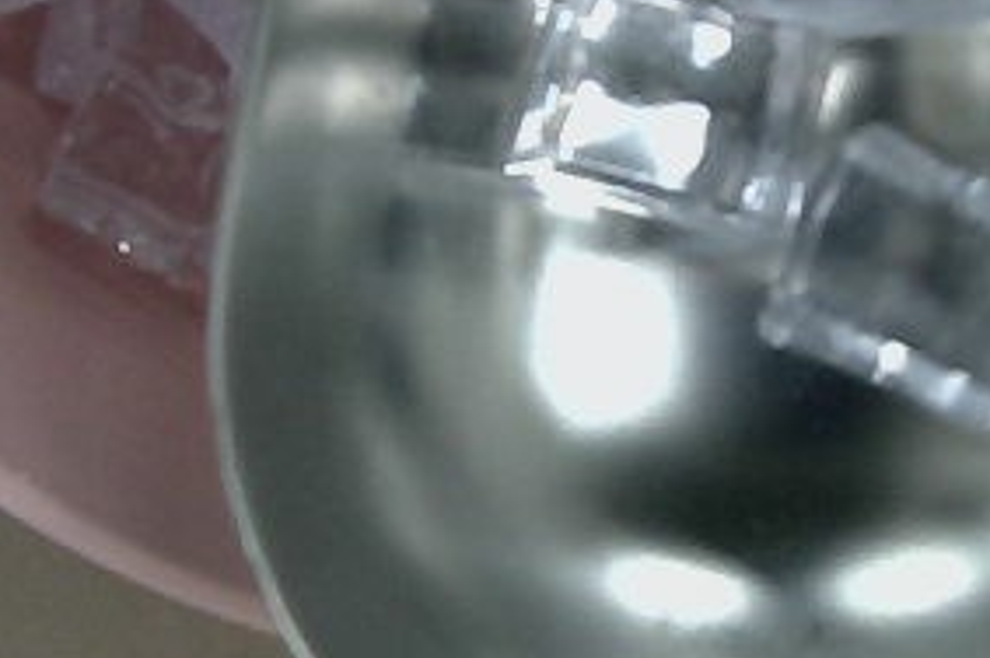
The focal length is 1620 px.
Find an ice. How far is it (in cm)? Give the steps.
Position in the image: (928, 267)
Edge pixels: (878, 382), (968, 173)
Span in pixels = sqrt((968 - 878)**2 + (382 - 173)**2) = 228 px
Real span ~ 2.0 cm
Distance from the camera = focal length * real span / span in pixels = 1620 * 2.0 / 228 = 14.2 cm
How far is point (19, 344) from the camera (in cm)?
16.8
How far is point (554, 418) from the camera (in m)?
0.15
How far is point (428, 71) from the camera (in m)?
0.15
